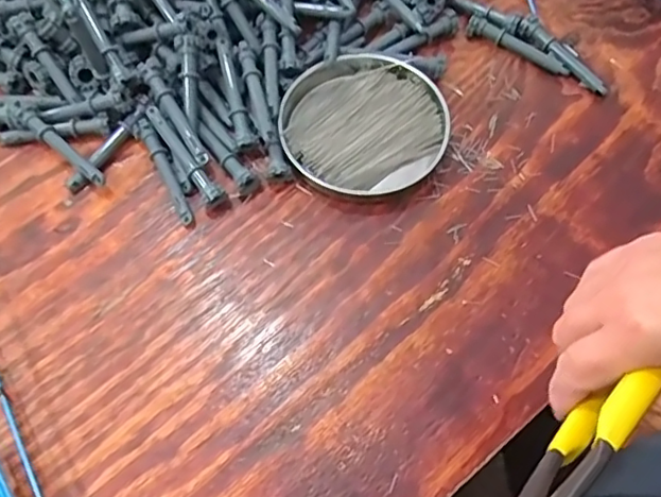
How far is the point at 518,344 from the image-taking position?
0.431 meters

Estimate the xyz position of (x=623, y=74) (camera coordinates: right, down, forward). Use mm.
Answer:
(254, -151, 534)

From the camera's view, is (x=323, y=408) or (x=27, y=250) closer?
(x=323, y=408)

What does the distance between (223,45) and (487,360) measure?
327mm

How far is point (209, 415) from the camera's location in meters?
0.412

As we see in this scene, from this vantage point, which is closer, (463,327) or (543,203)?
(463,327)

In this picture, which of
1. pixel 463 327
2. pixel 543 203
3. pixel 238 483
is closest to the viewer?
pixel 238 483

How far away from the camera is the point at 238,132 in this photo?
49.8 centimetres

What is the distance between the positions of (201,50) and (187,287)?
0.194 meters

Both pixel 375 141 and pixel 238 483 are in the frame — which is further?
pixel 375 141

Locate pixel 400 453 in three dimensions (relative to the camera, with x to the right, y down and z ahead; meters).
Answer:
(0.046, 0.134, 0.400)

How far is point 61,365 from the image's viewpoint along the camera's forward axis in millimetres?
432

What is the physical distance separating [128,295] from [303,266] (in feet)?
0.423

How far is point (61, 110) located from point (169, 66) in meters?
0.093

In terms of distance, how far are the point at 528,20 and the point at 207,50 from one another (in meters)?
0.280

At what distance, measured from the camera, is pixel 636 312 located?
24.4 centimetres

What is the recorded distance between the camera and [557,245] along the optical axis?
463 mm

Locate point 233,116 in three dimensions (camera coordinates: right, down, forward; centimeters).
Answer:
(-7.7, -10.6, 50.1)

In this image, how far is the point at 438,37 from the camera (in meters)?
0.558

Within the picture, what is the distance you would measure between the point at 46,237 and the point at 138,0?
8.50 inches

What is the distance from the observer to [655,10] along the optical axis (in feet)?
1.855

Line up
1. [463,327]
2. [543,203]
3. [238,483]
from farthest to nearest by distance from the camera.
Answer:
[543,203]
[463,327]
[238,483]

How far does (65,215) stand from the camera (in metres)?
0.485
